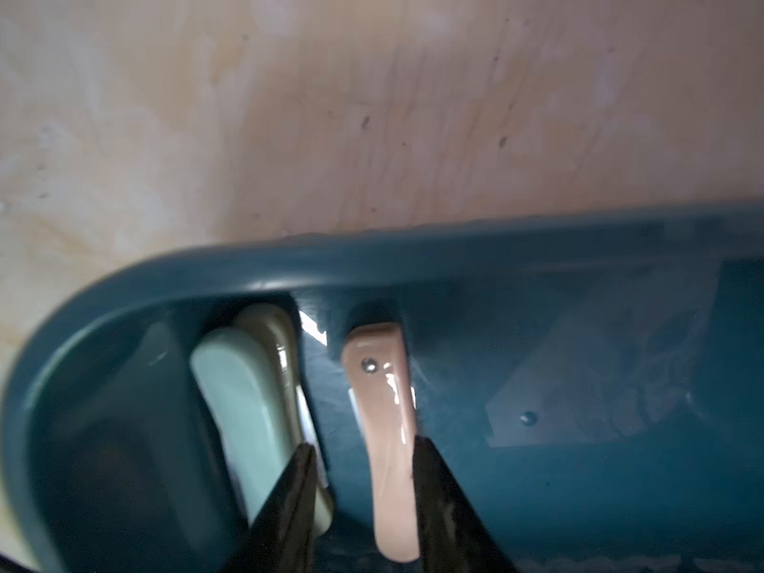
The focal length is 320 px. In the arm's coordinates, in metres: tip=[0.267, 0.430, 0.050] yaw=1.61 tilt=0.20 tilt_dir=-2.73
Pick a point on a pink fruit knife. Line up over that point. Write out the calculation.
Pink fruit knife: at (384, 421)
Where the gripper would land: (372, 424)
Error right in the image ≈ 0.004 m
Error up in the image ≈ 0.002 m
Image right, in the arm's axes = (cos(yaw), sin(yaw)) = (cos(1.61), sin(1.61)) = (-0.039, 0.999)
Image up, in the arm's axes = (-sin(yaw), cos(yaw)) = (-0.999, -0.039)
Move = error right × image right + error up × image up = 0.004 × (-0.039, 0.999) + 0.002 × (-0.999, -0.039) = (-0.002, 0.004) m
Target = tip + move = (0.267, 0.430) + (-0.002, 0.004) = (0.265, 0.434) m
Distance to move = √((-0.002)² + 0.004²) = 0.004 m
Lined up before moving (within 0.02 m)? 0.004 < 0.02, so yes
